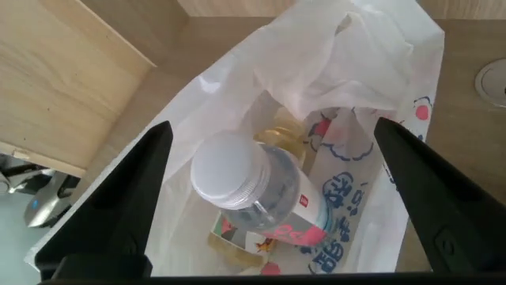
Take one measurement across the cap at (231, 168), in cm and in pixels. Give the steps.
Real size ~ 3.8 cm
Endpoints: (214, 203), (247, 137)
Apparent size = sqrt((247 - 214)**2 + (203 - 137)**2) = 74 px
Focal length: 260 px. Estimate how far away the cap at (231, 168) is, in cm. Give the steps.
Distance from the camera = focal length * real size / apparent size = 260 * 3.8 / 74 = 13.4 cm
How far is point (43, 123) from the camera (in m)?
0.47
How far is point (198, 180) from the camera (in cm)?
13.7
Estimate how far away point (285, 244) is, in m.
0.25
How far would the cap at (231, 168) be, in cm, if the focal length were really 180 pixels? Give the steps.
Distance from the camera = focal length * real size / apparent size = 180 * 3.8 / 74 = 9.2 cm
